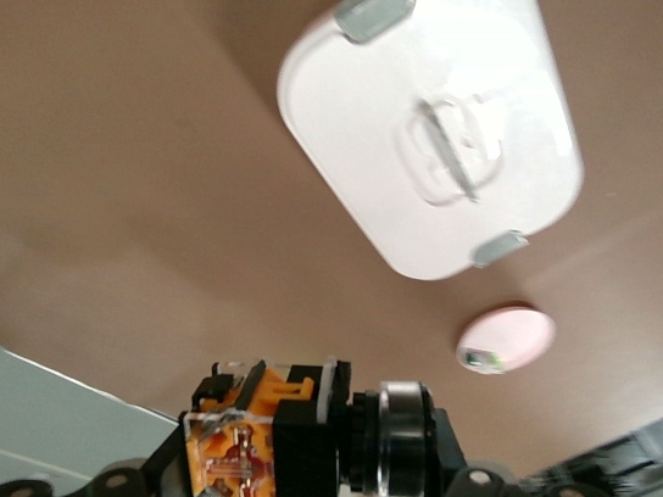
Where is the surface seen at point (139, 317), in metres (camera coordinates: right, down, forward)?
(-0.314, 0.113, 0.777)

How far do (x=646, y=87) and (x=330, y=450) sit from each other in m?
0.716

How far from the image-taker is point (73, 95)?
1.817ft

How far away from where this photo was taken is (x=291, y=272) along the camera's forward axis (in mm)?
755

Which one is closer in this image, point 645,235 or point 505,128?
point 505,128

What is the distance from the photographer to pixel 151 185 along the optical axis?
0.635m

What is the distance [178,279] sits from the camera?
73.7 cm

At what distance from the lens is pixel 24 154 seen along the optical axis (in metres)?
0.590

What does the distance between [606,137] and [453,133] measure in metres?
0.342

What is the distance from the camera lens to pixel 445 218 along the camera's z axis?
0.533m

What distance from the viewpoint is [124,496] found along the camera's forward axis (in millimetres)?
105

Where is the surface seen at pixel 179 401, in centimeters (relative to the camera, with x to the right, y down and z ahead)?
(-29.8, 30.1, 92.4)

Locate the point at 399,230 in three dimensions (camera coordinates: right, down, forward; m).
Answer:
(0.077, -0.020, 0.539)

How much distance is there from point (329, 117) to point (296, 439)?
1.206 ft

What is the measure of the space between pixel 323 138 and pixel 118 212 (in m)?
0.349

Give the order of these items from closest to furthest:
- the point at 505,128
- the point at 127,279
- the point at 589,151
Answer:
the point at 505,128 < the point at 589,151 < the point at 127,279

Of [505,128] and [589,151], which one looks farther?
[589,151]

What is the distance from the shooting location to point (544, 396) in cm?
108.0

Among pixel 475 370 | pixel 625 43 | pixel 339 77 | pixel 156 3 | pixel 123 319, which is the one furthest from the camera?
pixel 475 370

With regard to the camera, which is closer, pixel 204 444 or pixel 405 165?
pixel 204 444

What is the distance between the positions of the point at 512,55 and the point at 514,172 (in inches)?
4.99

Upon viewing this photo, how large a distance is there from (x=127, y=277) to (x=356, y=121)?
1.513ft

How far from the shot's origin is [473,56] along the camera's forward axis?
42.1 centimetres
